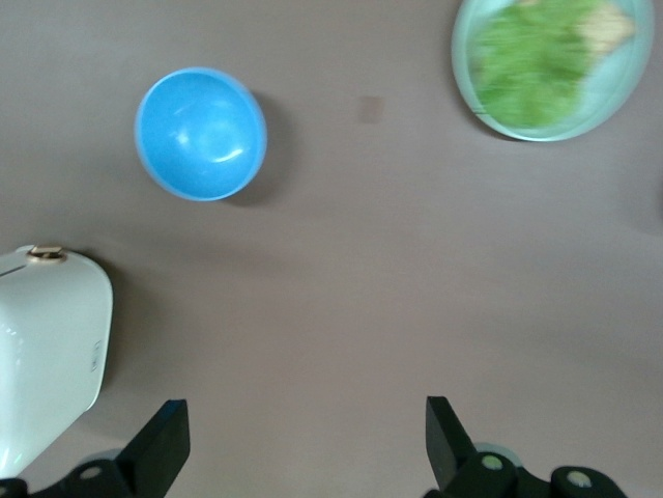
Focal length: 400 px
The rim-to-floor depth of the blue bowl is 1.9 inches.
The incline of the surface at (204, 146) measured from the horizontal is 5 degrees.
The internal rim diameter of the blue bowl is 4.9 inches.
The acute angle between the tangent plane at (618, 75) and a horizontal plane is 24 degrees.
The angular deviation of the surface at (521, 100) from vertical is 83 degrees.
